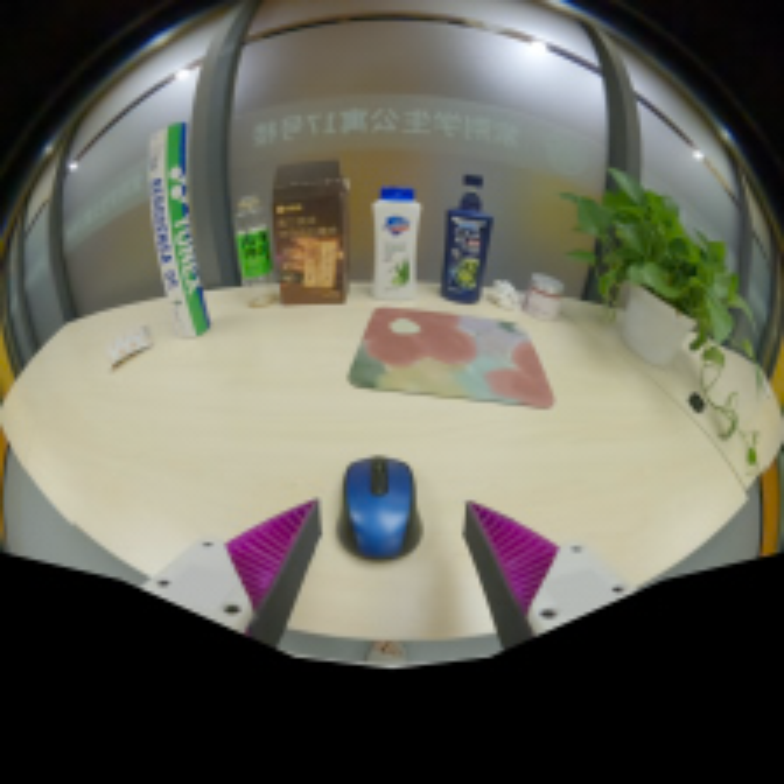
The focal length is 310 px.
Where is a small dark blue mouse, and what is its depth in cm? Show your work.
Location: (379, 509)
Endpoints: (344, 507), (414, 507)
Size in pixels = 414 - 344 = 70 px
Actual size ~ 4.8 cm
Depth = focal length * actual size / size in pixels = 310 * 4.8 / 70 = 21.3 cm
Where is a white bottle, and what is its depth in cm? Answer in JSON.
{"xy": [397, 215], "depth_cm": 42.9}
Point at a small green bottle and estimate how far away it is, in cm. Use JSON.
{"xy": [253, 257], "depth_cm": 45.4}
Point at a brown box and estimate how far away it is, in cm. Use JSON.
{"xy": [309, 201], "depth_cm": 39.7}
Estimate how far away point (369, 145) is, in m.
0.490
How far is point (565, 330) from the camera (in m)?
0.489
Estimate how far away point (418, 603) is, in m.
0.177
